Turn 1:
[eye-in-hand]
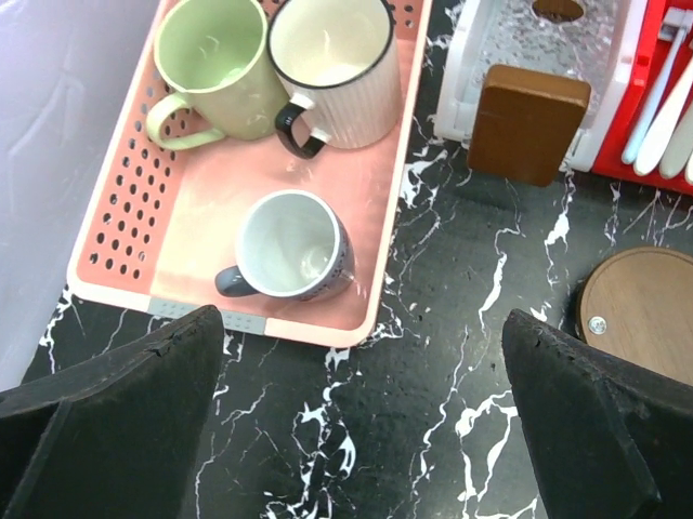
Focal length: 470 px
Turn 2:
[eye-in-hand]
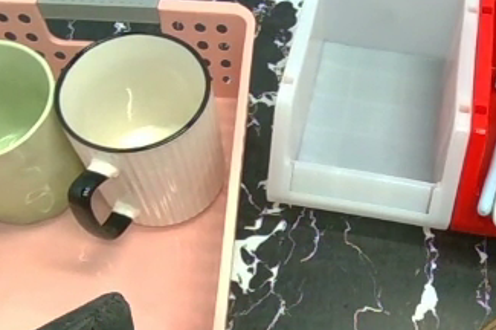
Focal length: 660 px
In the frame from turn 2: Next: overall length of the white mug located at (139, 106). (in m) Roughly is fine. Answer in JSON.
{"estimate_m": 0.12}
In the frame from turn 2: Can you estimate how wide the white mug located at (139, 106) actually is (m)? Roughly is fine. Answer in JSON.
{"estimate_m": 0.08}
